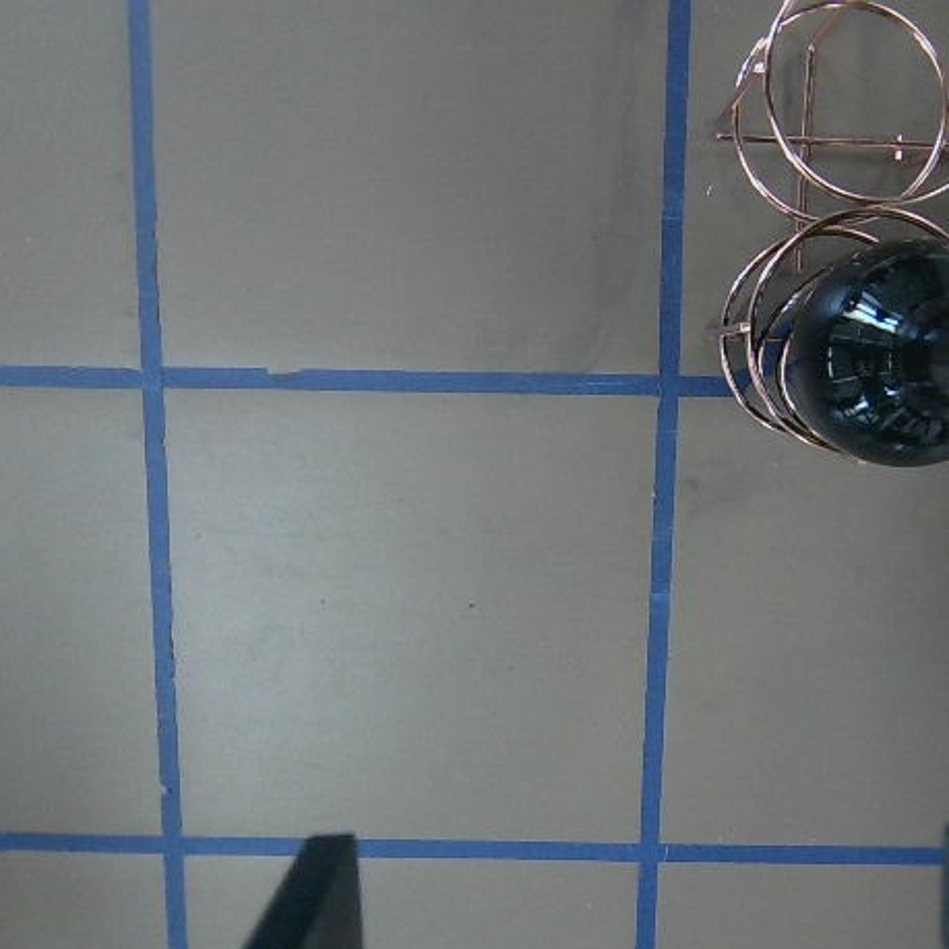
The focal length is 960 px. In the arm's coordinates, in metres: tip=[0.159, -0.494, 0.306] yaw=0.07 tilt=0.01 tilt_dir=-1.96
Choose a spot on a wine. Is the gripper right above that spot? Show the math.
Wine: pixel (914, 346)
Spot straight below the gripper: (604, 549)
Offset right in the image ~ 0.081 m
Offset up in the image ~ 0.089 m
Image right, in the arm's axes = (cos(yaw), sin(yaw)) = (cos(0.07), sin(0.07)) = (0.998, 0.070)
Image up, in the arm's axes = (-sin(yaw), cos(yaw)) = (-0.070, 0.998)
Move = offset right * image right + offset up * image up = 0.081 * (0.998, 0.070) + 0.089 * (-0.070, 0.998) = (0.075, 0.094) m
Goal = tip + move = (0.159, -0.494) + (0.075, 0.094) = (0.234, -0.400) m
Distance to move = sqrt(0.075**2 + 0.094**2) = 0.120 m
Lined up (within 0.02 m)? 0.120 >= 0.02, so no
